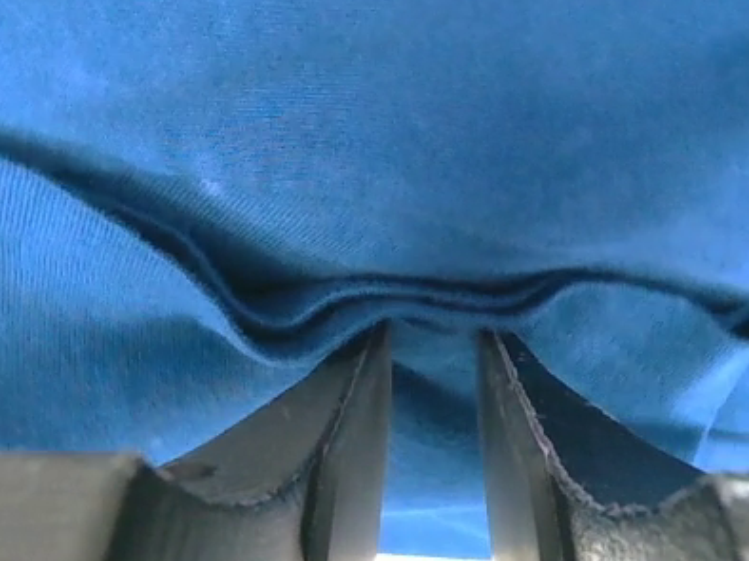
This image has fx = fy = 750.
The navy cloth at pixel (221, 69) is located 7 centimetres from the end effector's fingertips.
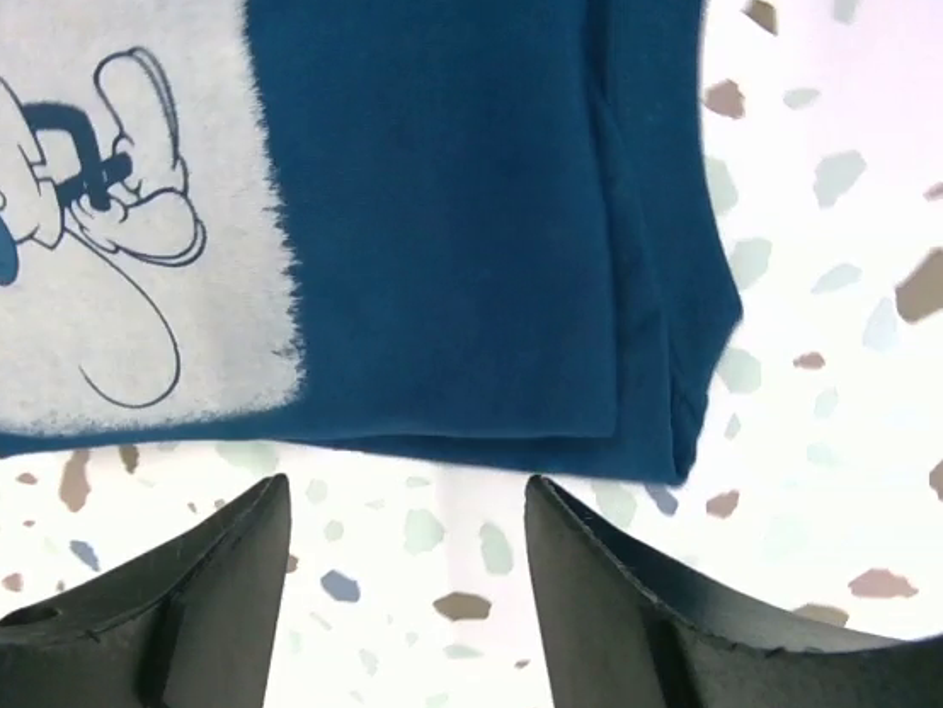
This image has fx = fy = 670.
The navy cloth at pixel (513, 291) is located 6 centimetres from the end effector's fingertips.
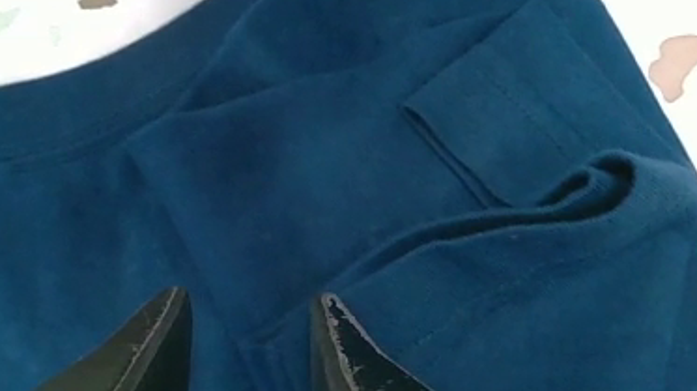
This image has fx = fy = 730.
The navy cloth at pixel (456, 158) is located 6 centimetres from the end effector's fingertips.
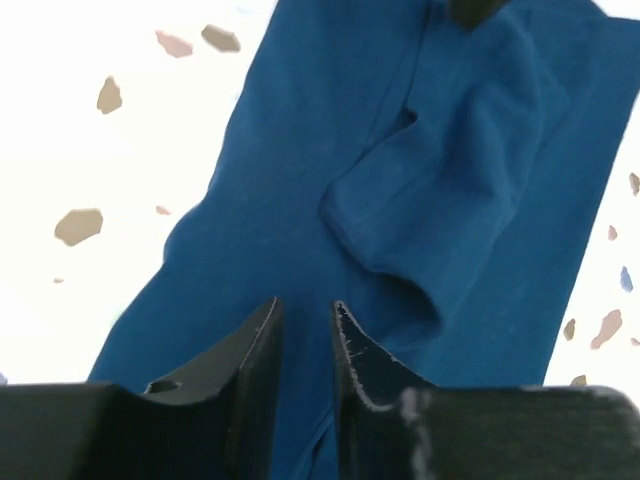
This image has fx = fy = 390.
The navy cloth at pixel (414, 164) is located 9 centimetres from the end effector's fingertips.
